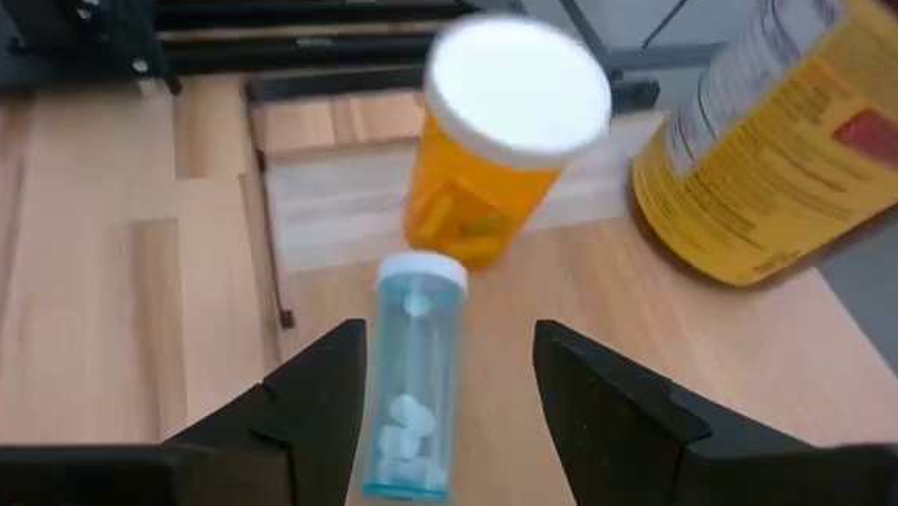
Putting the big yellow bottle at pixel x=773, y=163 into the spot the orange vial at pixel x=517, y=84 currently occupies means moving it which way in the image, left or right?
left
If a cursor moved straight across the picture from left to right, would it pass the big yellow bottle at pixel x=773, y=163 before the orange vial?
no
